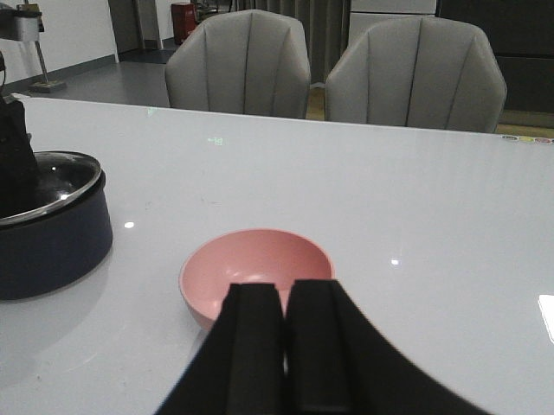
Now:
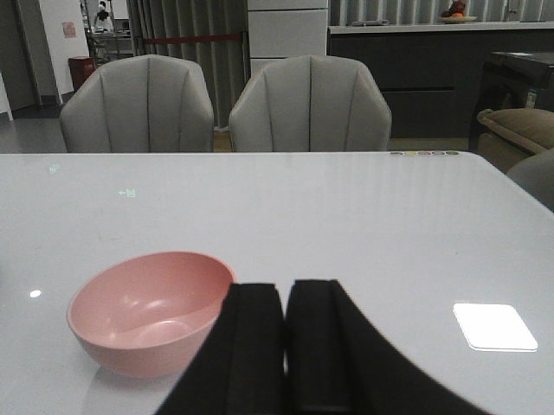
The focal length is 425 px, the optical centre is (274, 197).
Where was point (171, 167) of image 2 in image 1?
[267, 132]
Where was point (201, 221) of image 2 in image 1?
[295, 194]
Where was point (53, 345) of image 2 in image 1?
[162, 300]
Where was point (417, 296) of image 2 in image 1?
[520, 306]
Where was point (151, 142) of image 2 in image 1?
[246, 101]
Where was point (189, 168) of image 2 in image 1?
[284, 135]
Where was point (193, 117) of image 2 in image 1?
[289, 78]
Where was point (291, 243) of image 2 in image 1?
[385, 229]
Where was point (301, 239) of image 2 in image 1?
[396, 225]
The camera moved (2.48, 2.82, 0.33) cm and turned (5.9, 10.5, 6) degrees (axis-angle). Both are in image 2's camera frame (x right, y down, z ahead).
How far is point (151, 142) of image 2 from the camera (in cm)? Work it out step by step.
In image 1: (246, 101)
Lens distortion: small
With the camera's turn undone = (246, 101) rotated by (-5.9, -10.5, -6) degrees = (159, 151)
Parallax in y = 151 - 142 = 9 px, too small to triangulate
Estimated depth: about 141.0 cm
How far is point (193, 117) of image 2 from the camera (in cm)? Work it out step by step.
In image 1: (289, 78)
Lens distortion: small
With the camera's turn undone = (289, 78) rotated by (-5.9, -10.5, -6) degrees = (201, 126)
Parallax in y = 126 - 117 = 9 px, too small to triangulate
Estimated depth: about 129.8 cm
